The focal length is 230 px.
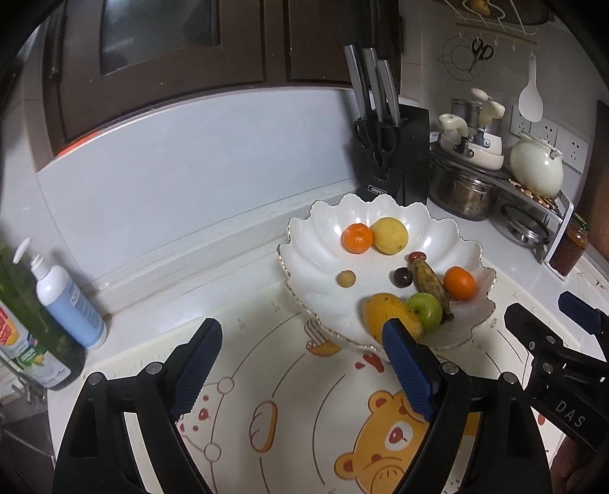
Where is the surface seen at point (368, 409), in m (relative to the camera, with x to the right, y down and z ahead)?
(0.066, 0.151, 0.192)

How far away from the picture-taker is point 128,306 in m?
0.29

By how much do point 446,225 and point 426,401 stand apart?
1.115 feet

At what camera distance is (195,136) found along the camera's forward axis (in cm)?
25.3

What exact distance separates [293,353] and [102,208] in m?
0.31

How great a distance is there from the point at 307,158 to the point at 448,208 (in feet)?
1.20

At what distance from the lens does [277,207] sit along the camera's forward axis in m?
0.39

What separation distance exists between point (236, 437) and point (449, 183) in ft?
1.98

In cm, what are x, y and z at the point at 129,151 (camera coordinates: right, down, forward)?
(-21.3, -13.1, 20.9)

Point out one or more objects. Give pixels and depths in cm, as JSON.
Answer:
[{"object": "bear-print mat", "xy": [289, 418], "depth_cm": 19.0}]

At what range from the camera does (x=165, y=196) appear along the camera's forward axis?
0.893ft

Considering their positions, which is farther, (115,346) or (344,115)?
(344,115)

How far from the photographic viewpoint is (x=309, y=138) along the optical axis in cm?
35.6

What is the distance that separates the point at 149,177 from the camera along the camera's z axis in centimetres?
24.4

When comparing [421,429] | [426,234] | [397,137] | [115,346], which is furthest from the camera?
[426,234]

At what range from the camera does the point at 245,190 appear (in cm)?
34.4

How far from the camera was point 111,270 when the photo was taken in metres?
0.27

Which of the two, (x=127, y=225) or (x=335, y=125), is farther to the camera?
(x=335, y=125)
